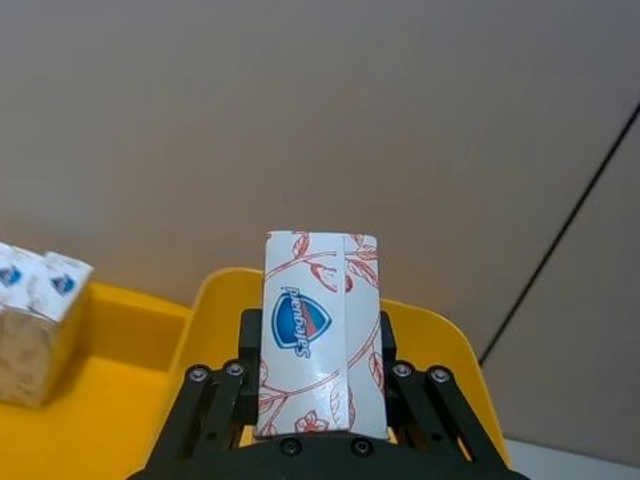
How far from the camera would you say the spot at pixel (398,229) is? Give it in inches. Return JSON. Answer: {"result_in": 14.6}
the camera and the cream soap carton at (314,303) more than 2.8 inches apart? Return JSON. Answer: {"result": true}
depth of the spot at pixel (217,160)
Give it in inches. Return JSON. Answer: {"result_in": 13.6}
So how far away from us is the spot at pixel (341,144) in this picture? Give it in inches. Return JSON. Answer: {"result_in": 13.3}
